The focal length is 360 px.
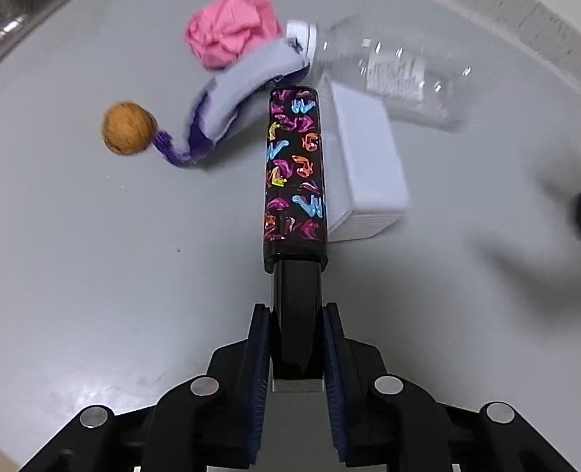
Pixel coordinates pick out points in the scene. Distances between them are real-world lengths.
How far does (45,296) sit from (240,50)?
181mm

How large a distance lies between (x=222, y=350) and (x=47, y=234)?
0.134m

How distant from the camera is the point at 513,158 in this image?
243 mm

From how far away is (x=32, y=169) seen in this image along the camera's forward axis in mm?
176

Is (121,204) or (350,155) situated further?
(121,204)

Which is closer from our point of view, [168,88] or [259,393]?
[259,393]

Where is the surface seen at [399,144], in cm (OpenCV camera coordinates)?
(7.1, -5.9, 22.4)

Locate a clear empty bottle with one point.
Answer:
[401, 77]

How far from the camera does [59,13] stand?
23.0 cm

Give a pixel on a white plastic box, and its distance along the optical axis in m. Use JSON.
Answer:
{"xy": [366, 159], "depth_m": 0.158}

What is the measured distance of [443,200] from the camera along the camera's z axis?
0.701 feet

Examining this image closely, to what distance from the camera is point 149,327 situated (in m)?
0.159

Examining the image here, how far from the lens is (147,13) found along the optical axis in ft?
0.786

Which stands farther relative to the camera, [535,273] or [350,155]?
[535,273]

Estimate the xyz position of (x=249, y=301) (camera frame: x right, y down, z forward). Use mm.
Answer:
(-20, 32, 172)

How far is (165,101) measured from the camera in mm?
208

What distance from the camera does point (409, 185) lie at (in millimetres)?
213

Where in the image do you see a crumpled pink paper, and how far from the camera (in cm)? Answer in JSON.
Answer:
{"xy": [233, 30], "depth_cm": 19.7}

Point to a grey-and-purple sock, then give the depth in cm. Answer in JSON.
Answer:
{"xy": [233, 101], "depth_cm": 16.3}

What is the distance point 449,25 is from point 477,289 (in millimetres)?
277

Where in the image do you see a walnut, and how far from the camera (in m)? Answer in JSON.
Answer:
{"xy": [128, 127], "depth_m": 0.182}

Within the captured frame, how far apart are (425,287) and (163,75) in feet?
0.695
